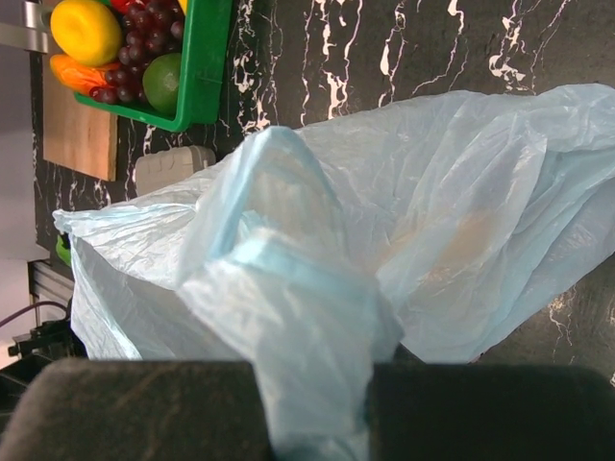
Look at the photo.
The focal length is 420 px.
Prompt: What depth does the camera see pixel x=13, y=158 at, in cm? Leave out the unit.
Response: 84

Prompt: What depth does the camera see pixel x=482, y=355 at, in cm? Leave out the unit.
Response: 35

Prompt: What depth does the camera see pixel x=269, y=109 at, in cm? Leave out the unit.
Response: 47

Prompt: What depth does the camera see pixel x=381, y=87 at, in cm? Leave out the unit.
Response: 38

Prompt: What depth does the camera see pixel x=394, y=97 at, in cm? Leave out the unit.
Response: 37

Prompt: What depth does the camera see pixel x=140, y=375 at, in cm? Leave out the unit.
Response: 3

